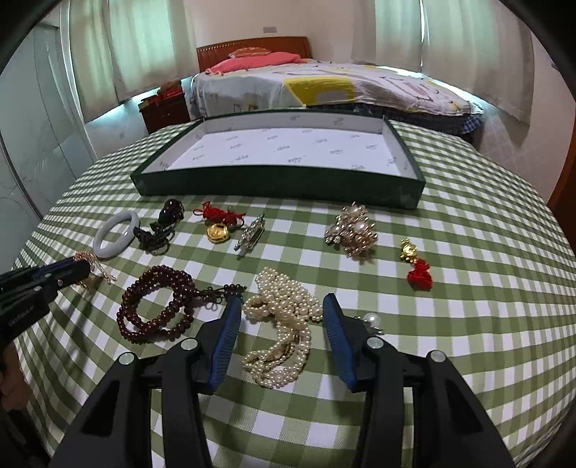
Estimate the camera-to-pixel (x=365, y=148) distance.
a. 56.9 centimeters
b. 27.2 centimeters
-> b
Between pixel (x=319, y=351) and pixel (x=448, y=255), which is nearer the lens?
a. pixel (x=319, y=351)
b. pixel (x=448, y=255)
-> a
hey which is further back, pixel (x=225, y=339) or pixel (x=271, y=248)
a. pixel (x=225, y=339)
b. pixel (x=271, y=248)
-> b
